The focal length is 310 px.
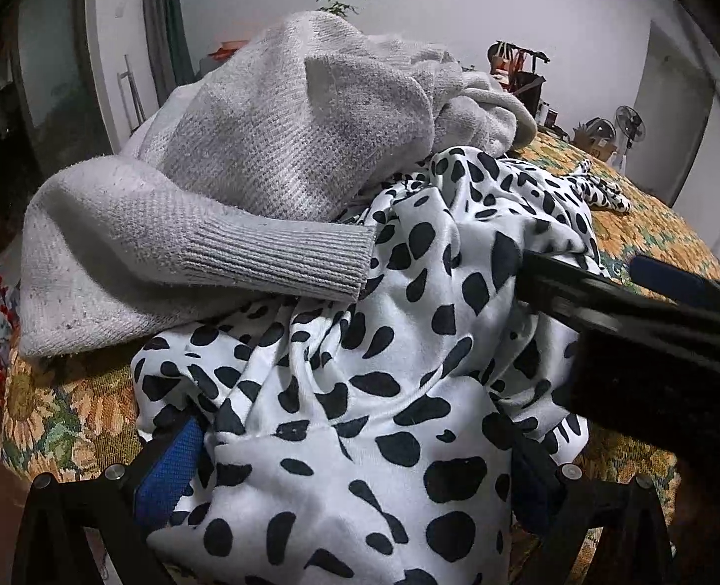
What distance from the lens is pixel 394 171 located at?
14.6cm

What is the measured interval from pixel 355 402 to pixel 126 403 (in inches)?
4.23

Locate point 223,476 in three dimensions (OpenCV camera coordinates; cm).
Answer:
(-3.6, 4.8, 6.4)

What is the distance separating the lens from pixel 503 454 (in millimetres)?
76

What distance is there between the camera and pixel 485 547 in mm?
57

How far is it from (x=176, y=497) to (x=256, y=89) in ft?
0.56

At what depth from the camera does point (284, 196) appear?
0.12m

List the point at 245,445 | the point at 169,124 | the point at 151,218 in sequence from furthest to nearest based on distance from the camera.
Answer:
the point at 169,124
the point at 151,218
the point at 245,445

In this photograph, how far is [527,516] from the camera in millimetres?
59

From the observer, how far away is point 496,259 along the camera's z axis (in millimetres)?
90

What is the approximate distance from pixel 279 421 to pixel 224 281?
0.05 meters

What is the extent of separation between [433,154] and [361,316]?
11.8 cm

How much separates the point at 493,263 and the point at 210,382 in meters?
0.10

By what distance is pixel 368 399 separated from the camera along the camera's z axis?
0.271ft

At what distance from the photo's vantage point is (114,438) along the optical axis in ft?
0.29

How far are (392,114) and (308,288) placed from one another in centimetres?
9.7

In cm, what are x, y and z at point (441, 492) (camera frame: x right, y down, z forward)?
(2.3, 5.4, 6.8)

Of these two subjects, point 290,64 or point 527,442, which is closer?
point 527,442

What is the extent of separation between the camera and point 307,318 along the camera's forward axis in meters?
0.10

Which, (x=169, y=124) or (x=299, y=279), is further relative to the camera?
(x=169, y=124)

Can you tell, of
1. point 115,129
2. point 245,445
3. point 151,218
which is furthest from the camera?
point 115,129

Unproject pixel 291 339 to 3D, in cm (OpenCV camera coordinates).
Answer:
(-2.2, 1.5, 9.5)

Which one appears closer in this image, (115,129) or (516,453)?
(516,453)
